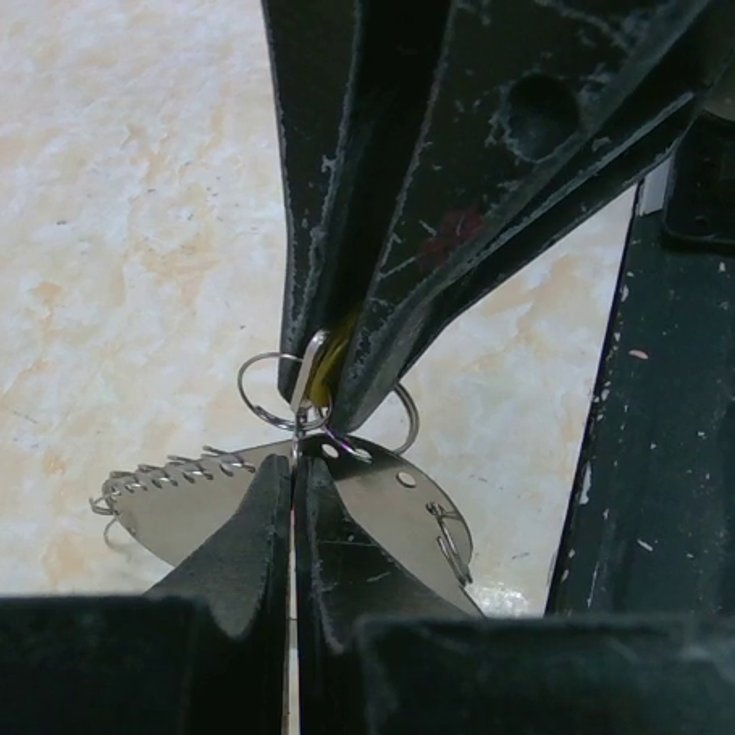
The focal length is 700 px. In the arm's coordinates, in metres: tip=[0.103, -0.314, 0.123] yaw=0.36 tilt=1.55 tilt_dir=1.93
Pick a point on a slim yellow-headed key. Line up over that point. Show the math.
Slim yellow-headed key: at (330, 359)
Where the gripper would land: (368, 648)
Offset right in the picture ≈ 0.014 m (measured parallel to the ground, though from here the point appears left of the landing spot)
Offset up in the picture ≈ -0.002 m
Picture right, in the arm's axes = (cos(yaw), sin(yaw)) = (cos(0.36), sin(0.36)) = (0.936, 0.352)
Picture up, in the arm's axes = (-sin(yaw), cos(yaw)) = (-0.352, 0.936)
Move = offset right × picture right + offset up × picture up = 0.014 × (0.936, 0.352) + (-0.002) × (-0.352, 0.936) = (0.014, 0.003) m
New position = tip + move = (0.103, -0.314) + (0.014, 0.003) = (0.117, -0.311) m
Distance to move = √(0.014² + 0.003²) = 0.014 m
Lined up already (within 0.02 m)? 0.014 < 0.02, so yes
